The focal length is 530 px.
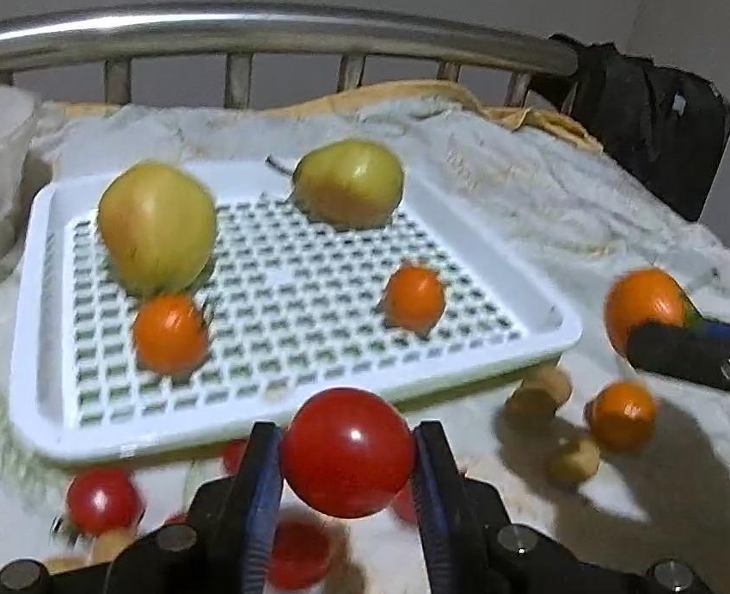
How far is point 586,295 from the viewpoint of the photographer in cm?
39.9

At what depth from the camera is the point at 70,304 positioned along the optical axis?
27.7 centimetres

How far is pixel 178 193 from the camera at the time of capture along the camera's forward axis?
27.5 centimetres

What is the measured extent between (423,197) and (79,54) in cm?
38.1

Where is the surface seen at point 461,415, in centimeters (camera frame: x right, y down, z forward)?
(5.2, 6.4, 27.8)

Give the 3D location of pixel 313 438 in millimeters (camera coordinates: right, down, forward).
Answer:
(-10, 29, 105)

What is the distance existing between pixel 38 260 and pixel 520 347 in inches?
10.99

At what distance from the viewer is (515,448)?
265 mm

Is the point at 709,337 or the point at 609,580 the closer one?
the point at 609,580

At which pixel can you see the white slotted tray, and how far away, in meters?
[533,312], 0.338 meters

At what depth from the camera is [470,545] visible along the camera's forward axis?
7.7cm

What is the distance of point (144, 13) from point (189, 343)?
41.6 centimetres

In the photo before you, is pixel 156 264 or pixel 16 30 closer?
pixel 156 264

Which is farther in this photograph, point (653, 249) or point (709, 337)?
point (653, 249)

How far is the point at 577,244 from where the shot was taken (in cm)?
45.9

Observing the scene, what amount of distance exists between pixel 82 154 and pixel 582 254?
45.4cm

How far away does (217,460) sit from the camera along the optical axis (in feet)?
0.740

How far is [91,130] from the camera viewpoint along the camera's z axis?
445 mm

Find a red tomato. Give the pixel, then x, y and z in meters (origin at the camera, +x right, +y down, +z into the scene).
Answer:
[348, 454], at (-0.003, 0.031, 0.103)
